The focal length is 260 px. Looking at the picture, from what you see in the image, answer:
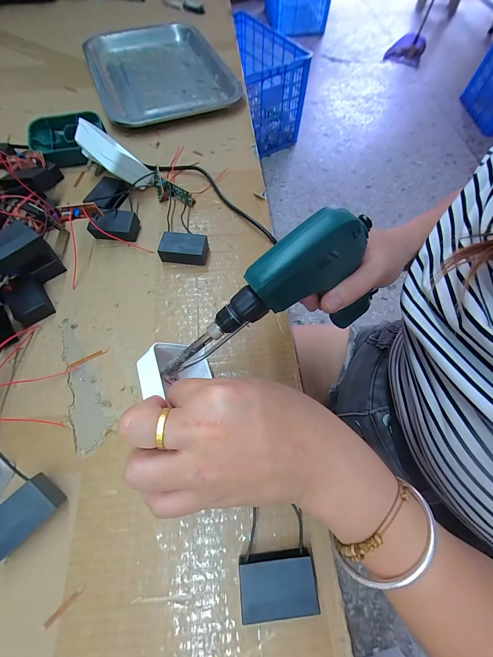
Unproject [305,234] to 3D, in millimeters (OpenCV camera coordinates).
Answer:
(38, -60, 167)

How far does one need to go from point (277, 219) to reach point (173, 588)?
1.504 m

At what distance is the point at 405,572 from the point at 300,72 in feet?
6.904

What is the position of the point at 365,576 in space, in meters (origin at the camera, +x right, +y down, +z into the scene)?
(0.064, 0.133, 0.139)

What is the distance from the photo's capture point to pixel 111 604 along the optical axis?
0.557 feet

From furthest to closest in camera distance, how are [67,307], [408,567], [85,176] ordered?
[85,176], [67,307], [408,567]

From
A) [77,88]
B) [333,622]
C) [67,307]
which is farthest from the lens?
[77,88]

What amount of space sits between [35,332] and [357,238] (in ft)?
0.977

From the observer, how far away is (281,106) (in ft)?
5.135

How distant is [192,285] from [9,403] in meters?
0.190

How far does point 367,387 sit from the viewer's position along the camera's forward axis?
364 mm

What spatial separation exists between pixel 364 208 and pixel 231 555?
1720mm

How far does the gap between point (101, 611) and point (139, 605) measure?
0.079 feet

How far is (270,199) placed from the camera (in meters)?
1.508

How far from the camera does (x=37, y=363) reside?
0.792ft

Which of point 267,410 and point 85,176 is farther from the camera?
point 85,176

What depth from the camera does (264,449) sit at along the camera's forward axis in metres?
0.134

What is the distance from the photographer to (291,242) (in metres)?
0.170

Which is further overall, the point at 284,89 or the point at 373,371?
the point at 284,89

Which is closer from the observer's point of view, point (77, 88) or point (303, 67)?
point (77, 88)

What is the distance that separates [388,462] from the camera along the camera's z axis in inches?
12.50

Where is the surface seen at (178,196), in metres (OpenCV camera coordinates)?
(-0.085, -0.165, 0.325)

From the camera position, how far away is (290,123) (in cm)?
169.2
